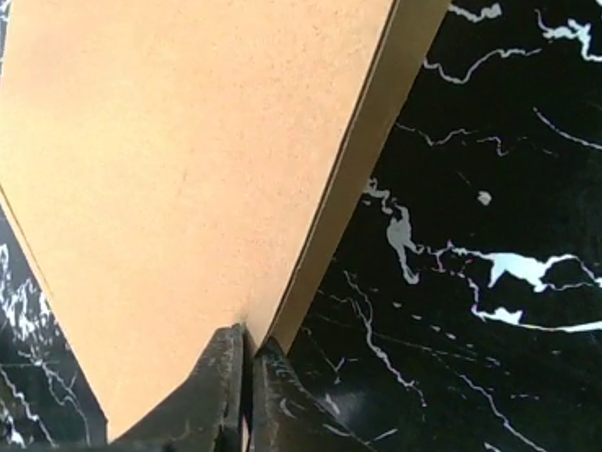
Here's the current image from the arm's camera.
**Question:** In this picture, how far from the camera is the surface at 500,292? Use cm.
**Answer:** It's about 16.3 cm away.

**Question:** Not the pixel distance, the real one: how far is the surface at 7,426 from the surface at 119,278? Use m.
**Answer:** Just about 0.402 m.

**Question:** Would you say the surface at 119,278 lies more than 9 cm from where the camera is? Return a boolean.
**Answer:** true

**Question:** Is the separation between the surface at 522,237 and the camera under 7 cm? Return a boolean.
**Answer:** false

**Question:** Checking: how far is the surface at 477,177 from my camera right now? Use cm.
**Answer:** I'd say 17.0 cm.

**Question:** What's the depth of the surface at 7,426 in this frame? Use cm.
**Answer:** 51.3 cm or so.

